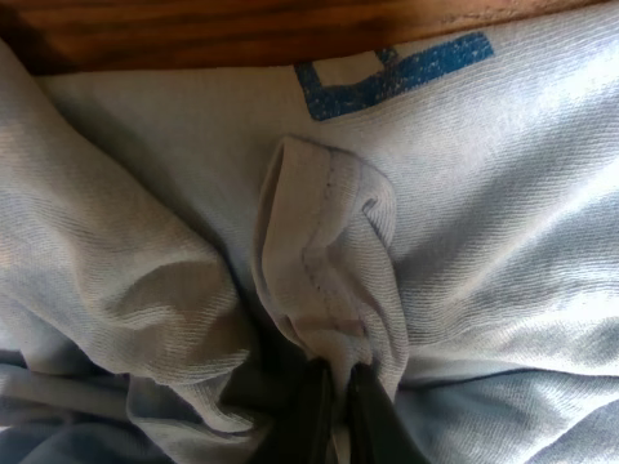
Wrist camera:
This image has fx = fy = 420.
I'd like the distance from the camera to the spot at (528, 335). ~0.099 m
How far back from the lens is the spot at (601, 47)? ~0.066 m
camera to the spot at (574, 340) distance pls ~0.098 m
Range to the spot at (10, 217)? ~0.090 m
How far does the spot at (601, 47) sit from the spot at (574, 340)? ~0.068 m
